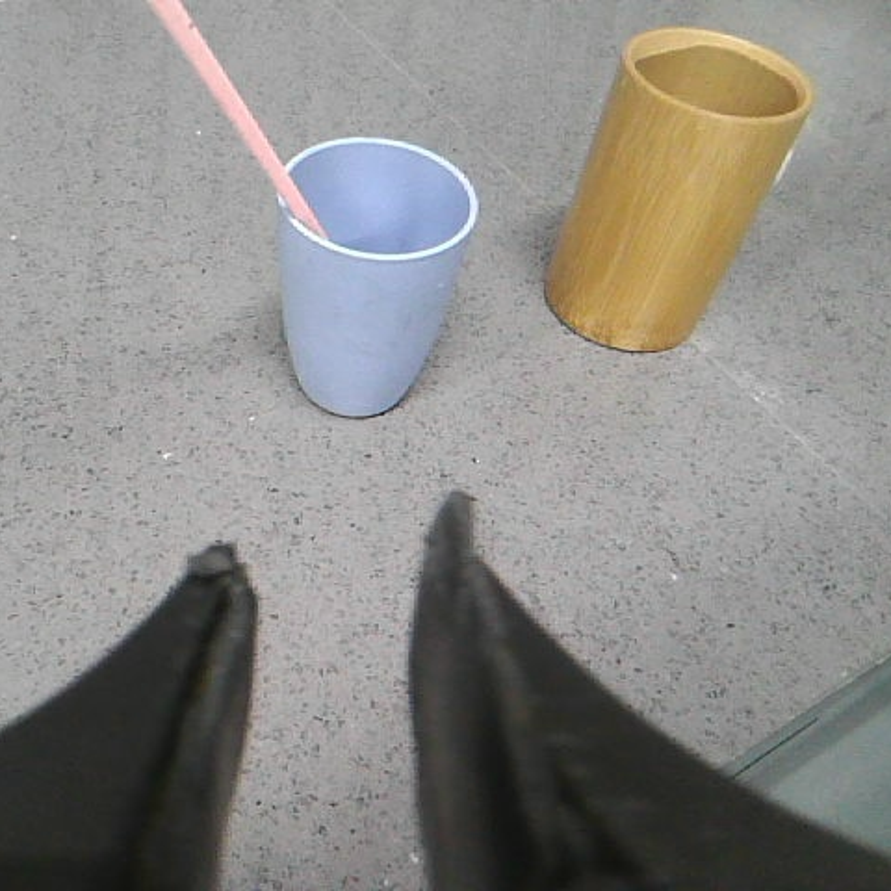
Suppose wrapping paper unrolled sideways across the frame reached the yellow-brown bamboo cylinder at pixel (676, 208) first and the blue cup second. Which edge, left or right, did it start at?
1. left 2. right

2

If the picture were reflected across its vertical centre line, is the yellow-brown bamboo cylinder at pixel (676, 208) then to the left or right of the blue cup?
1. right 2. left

2

